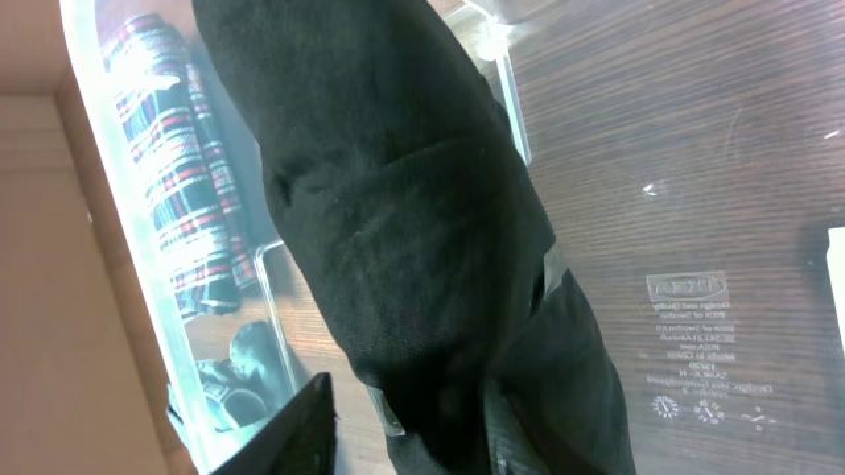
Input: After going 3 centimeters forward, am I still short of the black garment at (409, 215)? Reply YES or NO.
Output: NO
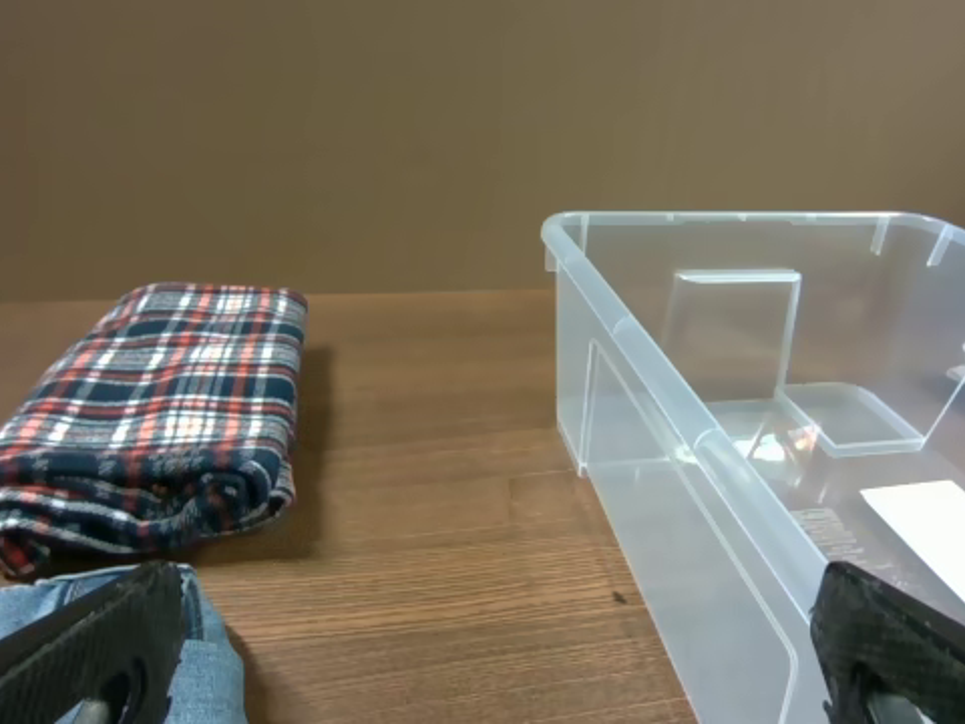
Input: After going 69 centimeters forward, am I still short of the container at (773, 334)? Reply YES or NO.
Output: NO
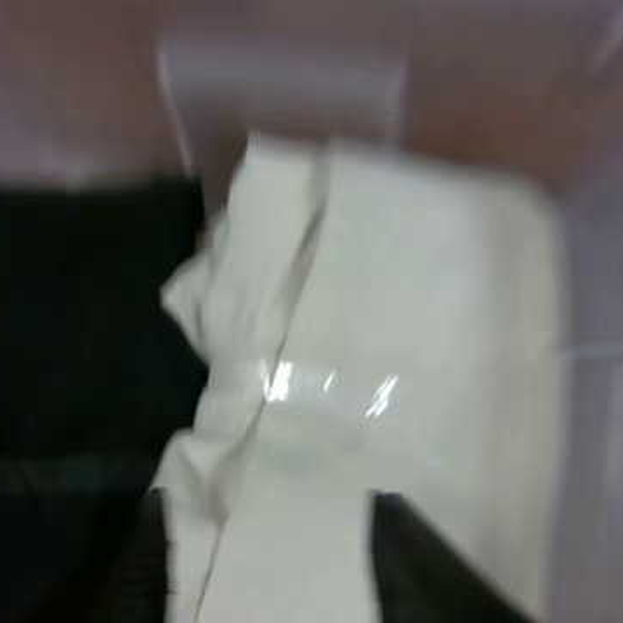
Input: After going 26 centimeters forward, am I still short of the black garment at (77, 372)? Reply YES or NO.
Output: NO
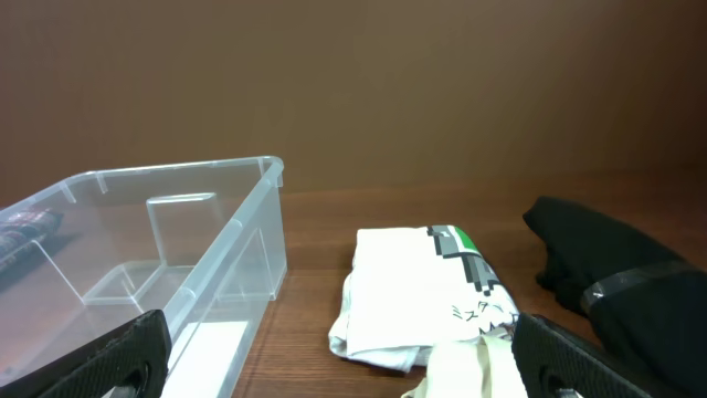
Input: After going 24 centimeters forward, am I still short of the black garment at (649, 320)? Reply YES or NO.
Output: NO
